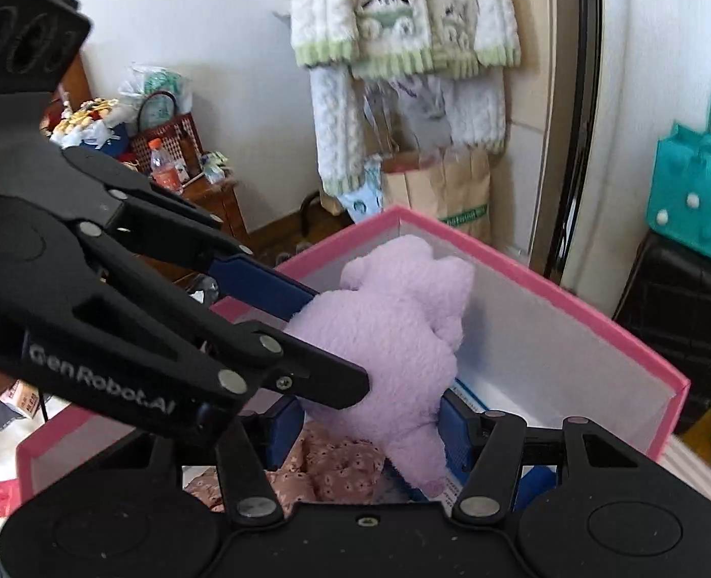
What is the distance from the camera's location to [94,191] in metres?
0.102

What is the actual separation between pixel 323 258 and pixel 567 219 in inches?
35.35

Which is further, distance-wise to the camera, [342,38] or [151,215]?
[342,38]

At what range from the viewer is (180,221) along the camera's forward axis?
0.131 m

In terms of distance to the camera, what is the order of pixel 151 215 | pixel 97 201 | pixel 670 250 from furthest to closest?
pixel 670 250 > pixel 151 215 > pixel 97 201

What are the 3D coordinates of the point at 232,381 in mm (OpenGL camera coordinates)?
(-26, -19, -74)

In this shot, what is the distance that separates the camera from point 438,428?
137 mm

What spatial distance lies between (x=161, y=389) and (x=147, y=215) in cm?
8.2

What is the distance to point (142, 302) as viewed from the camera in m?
0.083

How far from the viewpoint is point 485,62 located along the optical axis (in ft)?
2.446

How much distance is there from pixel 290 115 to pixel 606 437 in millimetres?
1381

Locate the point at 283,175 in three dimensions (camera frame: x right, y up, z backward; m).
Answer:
(-0.270, 0.428, -1.365)

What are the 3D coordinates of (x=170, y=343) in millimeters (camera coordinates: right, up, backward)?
(-38, -11, -71)

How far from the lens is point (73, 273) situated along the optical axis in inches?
2.61

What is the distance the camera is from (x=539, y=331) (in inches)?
7.33

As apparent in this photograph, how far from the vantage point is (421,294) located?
16.3cm

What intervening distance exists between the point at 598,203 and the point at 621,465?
92.7 cm

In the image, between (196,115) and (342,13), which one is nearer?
(342,13)

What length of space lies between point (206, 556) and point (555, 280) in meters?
1.148

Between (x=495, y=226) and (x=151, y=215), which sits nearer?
(x=151, y=215)

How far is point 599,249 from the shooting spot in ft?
2.752

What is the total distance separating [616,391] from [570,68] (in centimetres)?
100.9

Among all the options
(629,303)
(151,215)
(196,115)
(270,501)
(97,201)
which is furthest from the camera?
(196,115)
